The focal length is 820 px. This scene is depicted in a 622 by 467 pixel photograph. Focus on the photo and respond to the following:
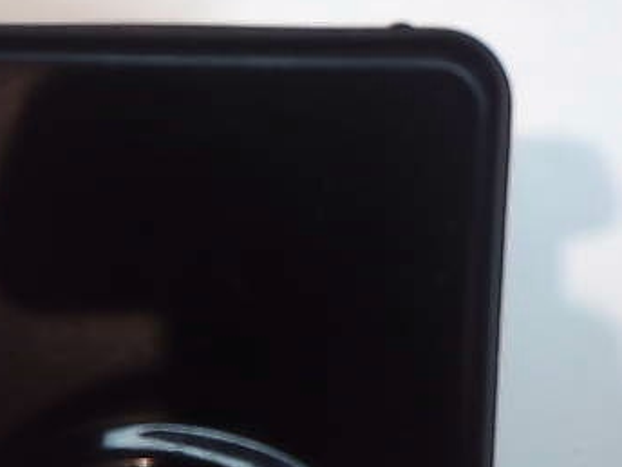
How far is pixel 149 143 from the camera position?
0.08m

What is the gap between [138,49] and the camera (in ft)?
0.27

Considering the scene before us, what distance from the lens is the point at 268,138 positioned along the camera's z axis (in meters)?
0.08

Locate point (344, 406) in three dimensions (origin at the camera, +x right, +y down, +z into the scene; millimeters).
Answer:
(3, 17, 81)

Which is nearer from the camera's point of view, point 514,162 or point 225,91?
point 225,91

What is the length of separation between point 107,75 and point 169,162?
1.1cm

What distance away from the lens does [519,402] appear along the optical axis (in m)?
0.22

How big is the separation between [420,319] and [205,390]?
22 mm

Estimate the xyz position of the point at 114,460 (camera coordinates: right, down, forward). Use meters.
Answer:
(-0.019, 0.022, 0.077)

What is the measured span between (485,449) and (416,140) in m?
0.03

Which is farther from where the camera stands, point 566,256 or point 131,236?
point 566,256

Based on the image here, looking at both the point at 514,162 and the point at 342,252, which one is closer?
the point at 342,252

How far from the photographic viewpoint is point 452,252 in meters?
0.08

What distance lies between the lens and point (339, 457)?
81 mm

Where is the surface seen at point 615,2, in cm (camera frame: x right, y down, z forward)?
(8.1, -6.1, 23.1)

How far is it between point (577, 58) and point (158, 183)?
0.582ft

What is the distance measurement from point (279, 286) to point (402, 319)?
1.2 centimetres

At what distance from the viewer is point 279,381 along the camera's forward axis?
8.1cm

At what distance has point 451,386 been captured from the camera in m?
0.08

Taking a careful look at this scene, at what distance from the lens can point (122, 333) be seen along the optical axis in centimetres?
8.1

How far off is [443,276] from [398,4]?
17.3 centimetres
